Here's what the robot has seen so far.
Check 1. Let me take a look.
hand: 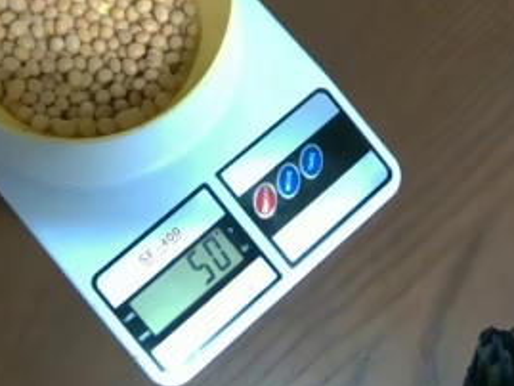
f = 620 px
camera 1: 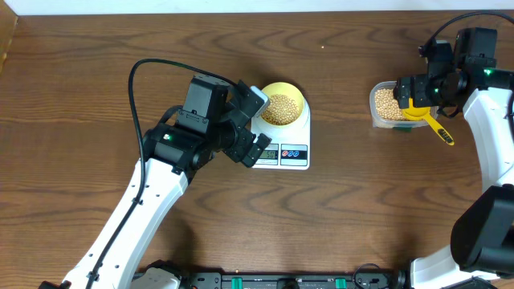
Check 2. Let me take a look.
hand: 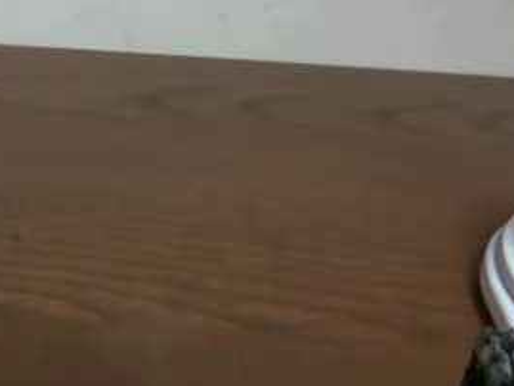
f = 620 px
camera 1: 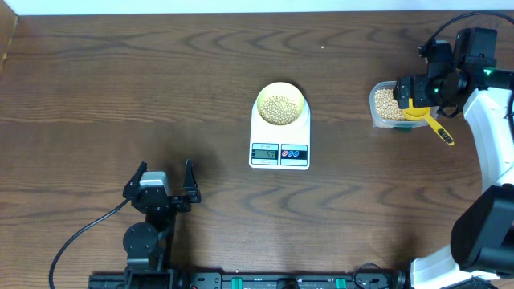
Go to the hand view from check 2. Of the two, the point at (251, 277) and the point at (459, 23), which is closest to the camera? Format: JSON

{"result": "point at (251, 277)"}

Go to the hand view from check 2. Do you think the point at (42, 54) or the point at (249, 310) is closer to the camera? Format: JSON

{"result": "point at (249, 310)"}

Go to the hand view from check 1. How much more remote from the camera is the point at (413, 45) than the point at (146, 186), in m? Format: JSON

{"result_m": 0.063}

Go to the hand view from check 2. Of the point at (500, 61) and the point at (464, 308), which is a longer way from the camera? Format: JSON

{"result": "point at (500, 61)"}

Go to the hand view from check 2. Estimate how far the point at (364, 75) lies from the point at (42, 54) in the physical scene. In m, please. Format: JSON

{"result_m": 0.309}

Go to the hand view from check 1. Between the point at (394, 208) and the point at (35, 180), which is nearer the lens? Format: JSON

{"result": "point at (35, 180)"}

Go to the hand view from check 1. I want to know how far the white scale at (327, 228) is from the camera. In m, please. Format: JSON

{"result_m": 0.296}

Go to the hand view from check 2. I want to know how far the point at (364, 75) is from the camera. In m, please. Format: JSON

{"result_m": 0.608}

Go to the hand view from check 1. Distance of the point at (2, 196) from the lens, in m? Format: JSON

{"result_m": 0.261}

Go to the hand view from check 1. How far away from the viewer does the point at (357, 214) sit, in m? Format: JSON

{"result_m": 0.300}

